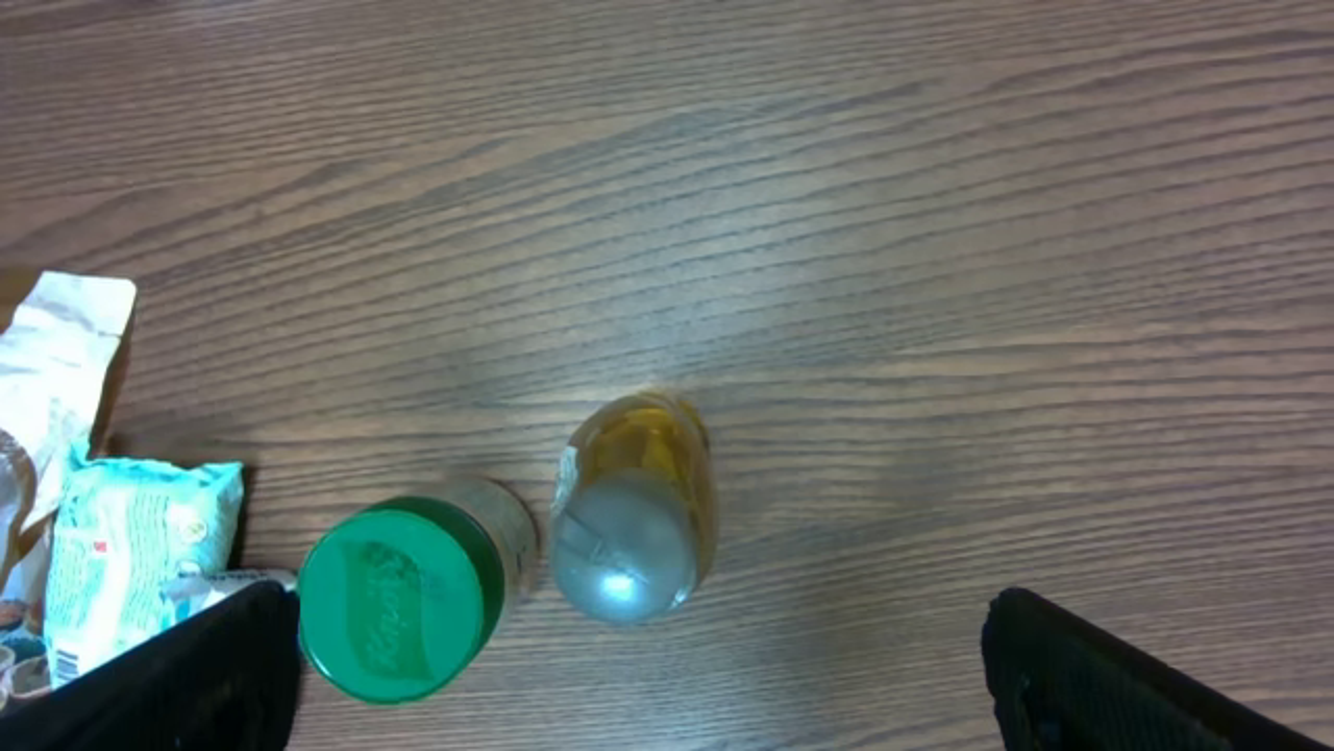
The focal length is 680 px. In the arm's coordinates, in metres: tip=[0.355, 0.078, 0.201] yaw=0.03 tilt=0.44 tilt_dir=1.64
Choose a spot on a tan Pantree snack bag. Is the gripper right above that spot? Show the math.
Tan Pantree snack bag: at (63, 309)
Spot straight below the gripper: (672, 454)
Error right in the picture ≈ -0.281 m
Error up in the picture ≈ 0.065 m
Picture right, in the arm's axes = (cos(yaw), sin(yaw)) = (cos(0.03), sin(0.03)) = (1.000, 0.030)
Picture up, in the arm's axes = (-sin(yaw), cos(yaw)) = (-0.030, 1.000)
Move = error right · picture right + error up · picture up = -0.281 · (1.000, 0.030) + 0.065 · (-0.030, 1.000) = (-0.283, 0.057) m
New position = tip + move = (0.355, 0.078) + (-0.283, 0.057) = (0.072, 0.135) m
Distance to move = √((-0.283)² + 0.057²) = 0.289 m
Lined up (within 0.02 m)? 0.289 ≥ 0.02, so no
